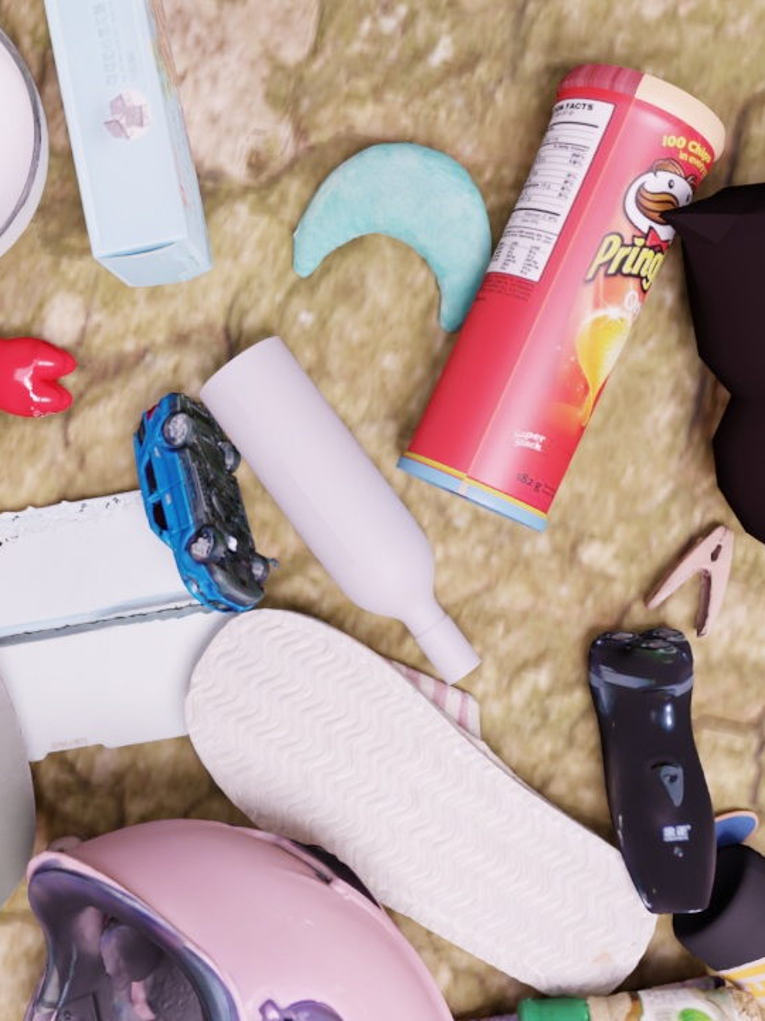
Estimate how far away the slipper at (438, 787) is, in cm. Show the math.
Edge pixels: (197, 661), (647, 945)
True size across the view ≈ 27.0 cm
Size in the image = sqrt((647 - 197)^2 + (945 - 661)^2) = 532 px
Focal length ≈ 1300 px
Distance from the camera = focal length * true size / size in the image = 1300 * 27.0 / 532 = 66.0 cm
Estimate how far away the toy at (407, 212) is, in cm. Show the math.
Edge pixels: (314, 194), (490, 260)
True size across the view ≈ 9.8 cm
Size in the image = sqrt((490 - 314)^2 + (260 - 194)^2) = 188 px
Distance from the camera = focal length * true size / size in the image = 1300 * 9.8 / 188 = 67.8 cm
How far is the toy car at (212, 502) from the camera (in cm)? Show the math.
Edge pixels: (166, 395), (233, 612)
True size across the view ≈ 11.4 cm
Size in the image = sqrt((233 - 166)^2 + (612 - 395)^2) = 227 px
Distance from the camera = focal length * true size / size in the image = 1300 * 11.4 / 227 = 65.3 cm
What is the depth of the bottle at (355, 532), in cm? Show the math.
Edge pixels: (233, 359), (469, 675)
True size across the view ≈ 20.2 cm
Size in the image = sqrt((469 - 233)^2 + (675 - 359)^2) = 394 px
Distance from the camera = focal length * true size / size in the image = 1300 * 20.2 / 394 = 66.6 cm
